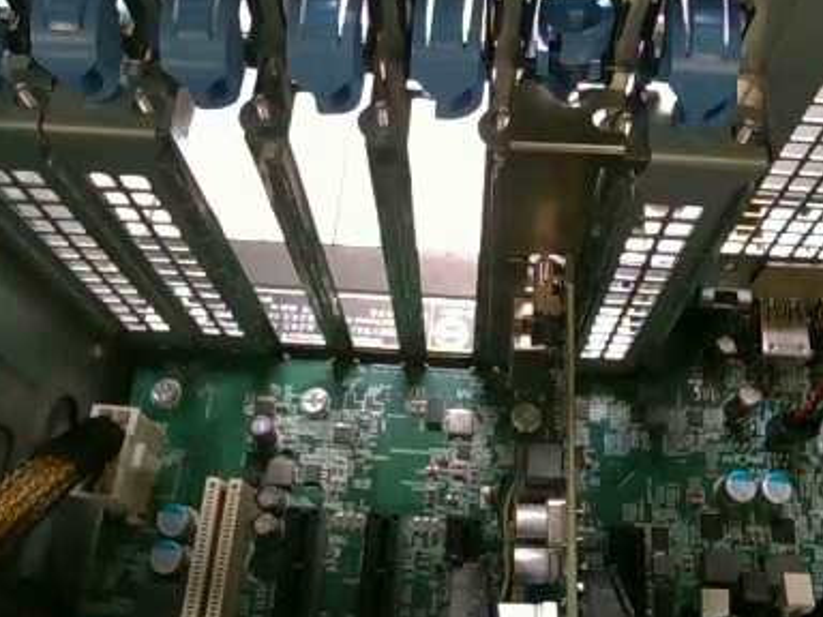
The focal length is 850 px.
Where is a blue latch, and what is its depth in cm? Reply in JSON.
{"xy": [198, 26], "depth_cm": 13.2}
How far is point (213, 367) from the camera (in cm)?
23.8
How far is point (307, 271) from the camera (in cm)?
18.8
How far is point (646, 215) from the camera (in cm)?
15.6
